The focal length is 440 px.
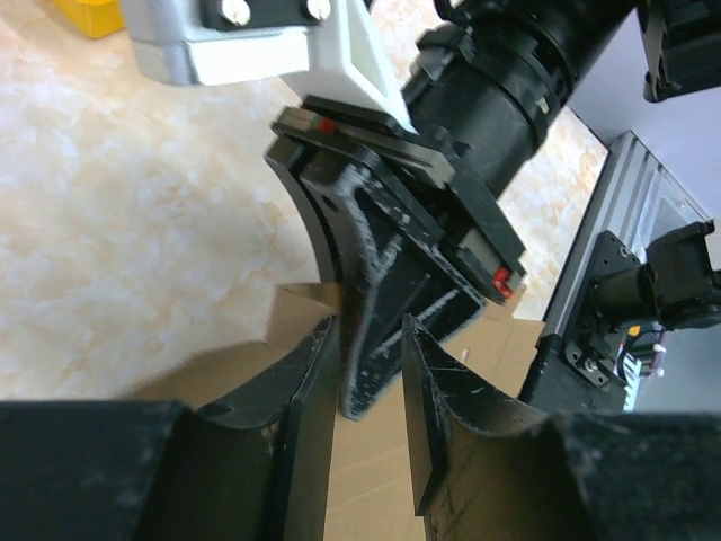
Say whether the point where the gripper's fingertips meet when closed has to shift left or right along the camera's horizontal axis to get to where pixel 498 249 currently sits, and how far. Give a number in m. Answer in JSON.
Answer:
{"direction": "right", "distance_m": 0.048}

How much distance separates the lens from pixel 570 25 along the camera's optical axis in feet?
0.503

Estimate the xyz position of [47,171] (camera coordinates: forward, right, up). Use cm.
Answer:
(29.4, -21.5, 6.7)

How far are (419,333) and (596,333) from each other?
1.410 feet

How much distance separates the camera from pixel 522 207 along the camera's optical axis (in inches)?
19.79

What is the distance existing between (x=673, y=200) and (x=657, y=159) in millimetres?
69

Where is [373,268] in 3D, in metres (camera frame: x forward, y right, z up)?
(0.148, 0.002, 0.001)

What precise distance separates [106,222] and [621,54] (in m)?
0.656

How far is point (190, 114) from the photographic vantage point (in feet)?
1.157

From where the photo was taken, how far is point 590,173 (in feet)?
1.929

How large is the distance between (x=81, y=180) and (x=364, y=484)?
0.272m

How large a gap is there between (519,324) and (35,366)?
0.951ft

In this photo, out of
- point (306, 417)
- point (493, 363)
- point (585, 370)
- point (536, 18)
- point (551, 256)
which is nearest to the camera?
point (306, 417)

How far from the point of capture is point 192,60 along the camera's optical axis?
99mm

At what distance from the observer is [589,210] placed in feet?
1.878

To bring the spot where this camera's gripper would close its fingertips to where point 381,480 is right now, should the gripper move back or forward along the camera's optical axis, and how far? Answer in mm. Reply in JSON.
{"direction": "forward", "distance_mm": 87}

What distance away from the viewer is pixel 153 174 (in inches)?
12.81

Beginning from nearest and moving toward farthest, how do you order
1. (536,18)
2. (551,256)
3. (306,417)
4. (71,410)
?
(71,410)
(306,417)
(536,18)
(551,256)

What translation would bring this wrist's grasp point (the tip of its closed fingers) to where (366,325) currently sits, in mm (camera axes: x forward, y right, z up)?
(19, -1, -1)

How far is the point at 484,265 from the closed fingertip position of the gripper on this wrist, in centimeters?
5.1

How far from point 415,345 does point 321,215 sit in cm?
6.8

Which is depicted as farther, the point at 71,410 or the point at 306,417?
the point at 306,417

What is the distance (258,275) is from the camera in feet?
1.114

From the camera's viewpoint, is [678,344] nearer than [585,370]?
No

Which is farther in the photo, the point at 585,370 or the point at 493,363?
the point at 585,370

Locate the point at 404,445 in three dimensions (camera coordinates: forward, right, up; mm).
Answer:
(239, 21, -95)

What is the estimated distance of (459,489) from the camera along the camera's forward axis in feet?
0.193
